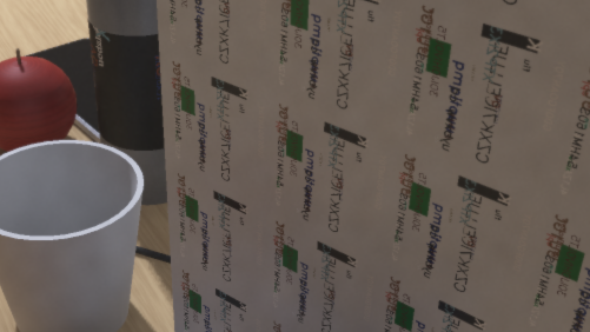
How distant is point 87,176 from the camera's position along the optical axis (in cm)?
49.9

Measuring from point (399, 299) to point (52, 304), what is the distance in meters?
0.191

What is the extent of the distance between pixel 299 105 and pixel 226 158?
0.161 ft

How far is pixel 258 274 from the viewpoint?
0.387 metres

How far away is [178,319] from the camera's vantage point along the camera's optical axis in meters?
0.439

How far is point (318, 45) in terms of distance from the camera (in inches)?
12.38

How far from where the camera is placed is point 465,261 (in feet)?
1.036

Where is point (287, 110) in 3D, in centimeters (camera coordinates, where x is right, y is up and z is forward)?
(-0.3, 2.0, 33.6)

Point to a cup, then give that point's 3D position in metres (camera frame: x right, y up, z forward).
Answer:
[65, 270], at (-0.107, -0.049, 0.438)

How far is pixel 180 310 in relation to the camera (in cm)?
43.4

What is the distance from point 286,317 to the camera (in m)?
0.387

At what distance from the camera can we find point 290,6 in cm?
31.5

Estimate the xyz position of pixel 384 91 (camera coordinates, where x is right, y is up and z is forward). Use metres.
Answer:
(0.028, 0.024, 0.306)
